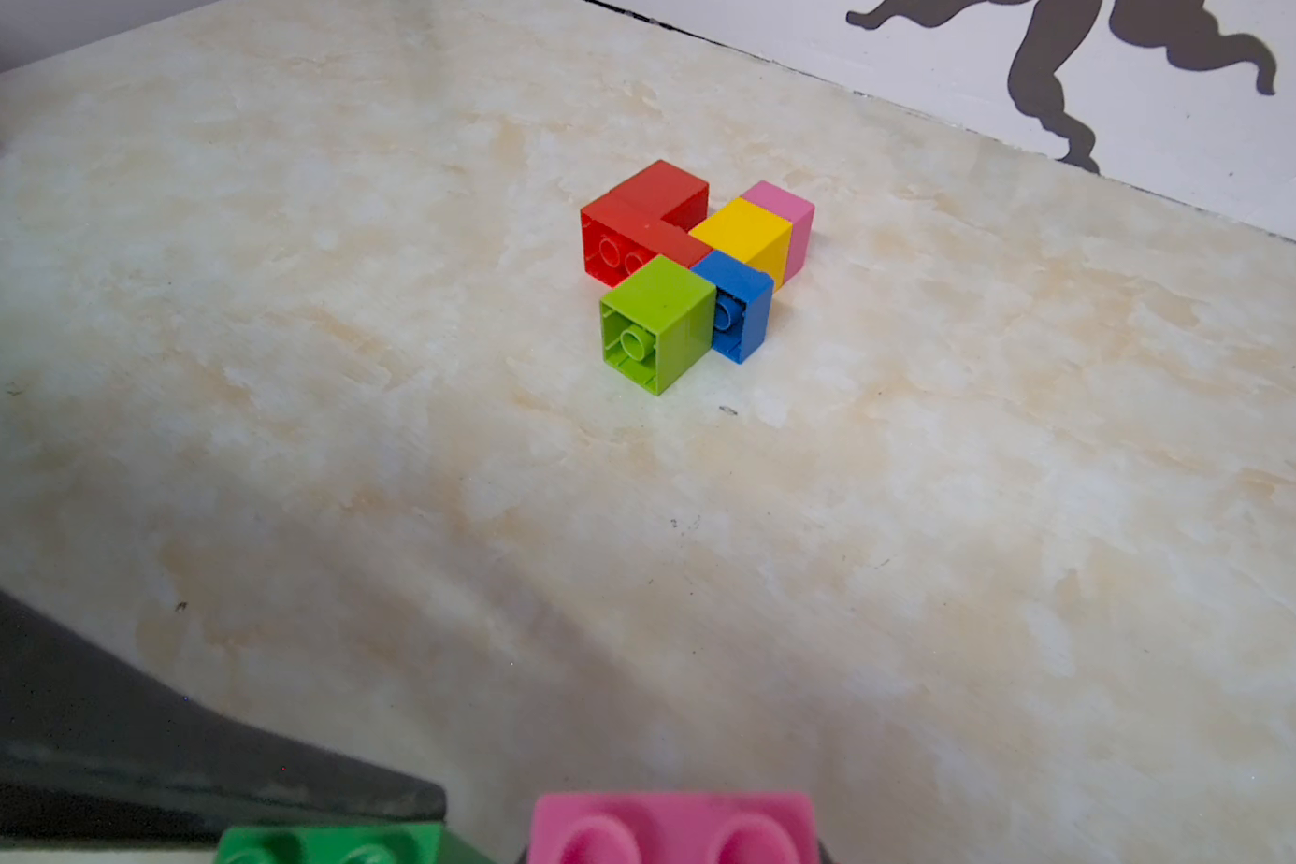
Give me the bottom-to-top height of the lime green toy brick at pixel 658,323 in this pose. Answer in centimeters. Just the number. 3.2
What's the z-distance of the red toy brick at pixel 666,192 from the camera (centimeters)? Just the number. 29.7
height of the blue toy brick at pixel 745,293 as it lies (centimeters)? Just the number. 3.1
